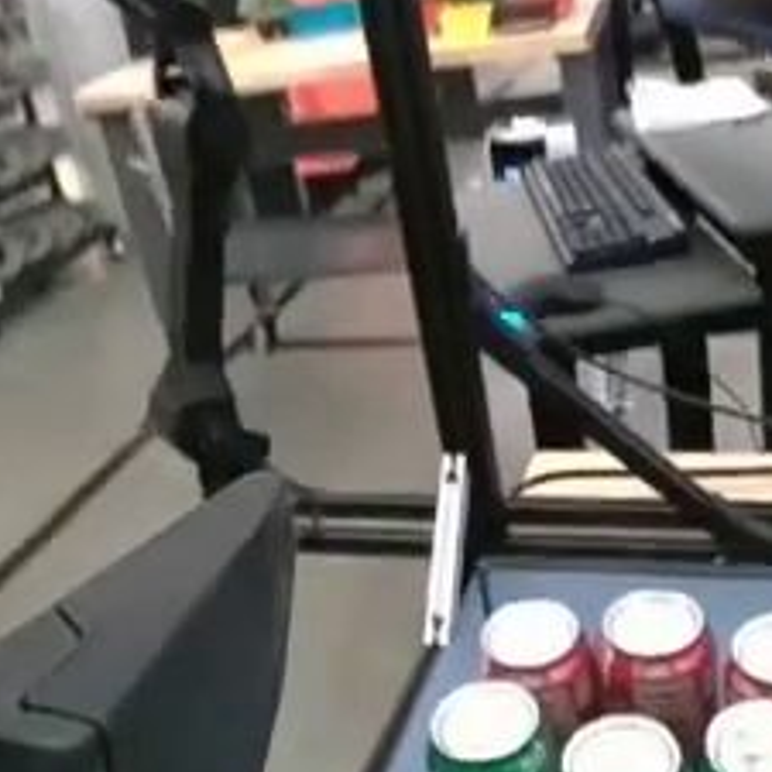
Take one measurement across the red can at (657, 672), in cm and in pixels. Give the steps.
Actual size: about 5.8 cm
Endpoints: (605, 672), (715, 672)
Apparent size = 715 - 605 = 110 px
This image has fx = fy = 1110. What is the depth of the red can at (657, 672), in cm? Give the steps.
Distance = focal length * actual size / apparent size = 1110 * 5.8 / 110 = 58.5 cm
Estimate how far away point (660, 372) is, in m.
1.379
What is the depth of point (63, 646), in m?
0.069
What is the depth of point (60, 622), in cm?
7.3
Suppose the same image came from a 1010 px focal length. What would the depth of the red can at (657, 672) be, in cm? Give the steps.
Distance = focal length * actual size / apparent size = 1010 * 5.8 / 110 = 53.3 cm
